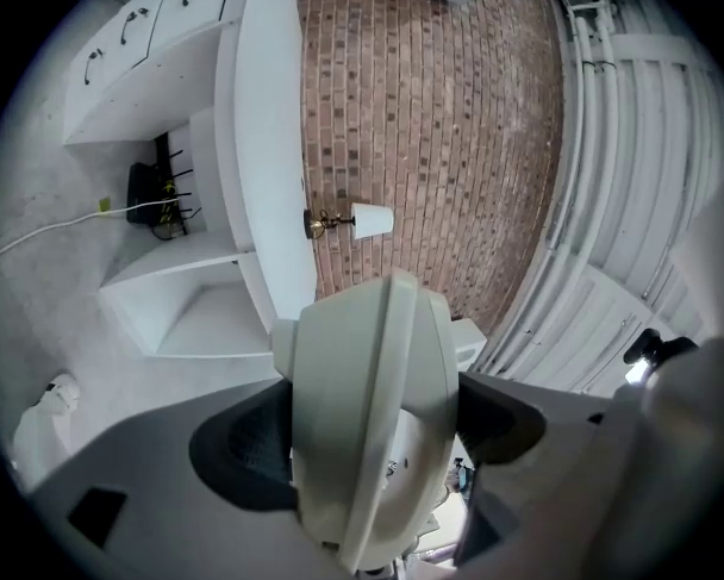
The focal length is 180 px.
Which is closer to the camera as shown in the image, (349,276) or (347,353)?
(347,353)

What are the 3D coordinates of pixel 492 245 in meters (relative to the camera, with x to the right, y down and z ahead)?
(0.911, -0.312, 1.064)

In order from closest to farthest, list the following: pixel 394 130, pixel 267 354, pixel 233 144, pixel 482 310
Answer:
pixel 233 144 → pixel 267 354 → pixel 394 130 → pixel 482 310

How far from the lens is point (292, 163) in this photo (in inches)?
19.91

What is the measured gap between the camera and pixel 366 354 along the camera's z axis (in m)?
0.063

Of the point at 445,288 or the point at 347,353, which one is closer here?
the point at 347,353

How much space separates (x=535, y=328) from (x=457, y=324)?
2.759ft

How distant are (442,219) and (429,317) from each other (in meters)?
1.037

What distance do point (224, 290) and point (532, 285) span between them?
2.219m

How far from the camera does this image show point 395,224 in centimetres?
90.4

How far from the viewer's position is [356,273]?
103.4 centimetres

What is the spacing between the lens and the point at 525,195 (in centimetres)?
86.8

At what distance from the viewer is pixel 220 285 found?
80.4 cm

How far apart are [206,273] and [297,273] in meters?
0.616

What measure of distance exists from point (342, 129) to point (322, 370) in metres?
0.913

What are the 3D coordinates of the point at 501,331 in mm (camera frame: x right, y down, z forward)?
(1566, 473, 1666)

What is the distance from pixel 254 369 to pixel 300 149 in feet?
4.216

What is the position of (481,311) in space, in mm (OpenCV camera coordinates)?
(1098, 199, 1449)

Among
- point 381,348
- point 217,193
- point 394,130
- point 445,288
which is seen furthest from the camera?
point 445,288

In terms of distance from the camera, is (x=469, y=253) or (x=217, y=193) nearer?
(x=217, y=193)

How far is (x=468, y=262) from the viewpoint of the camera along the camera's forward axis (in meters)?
1.114

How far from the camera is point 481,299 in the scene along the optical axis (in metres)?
1.351

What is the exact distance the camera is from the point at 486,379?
0.059m
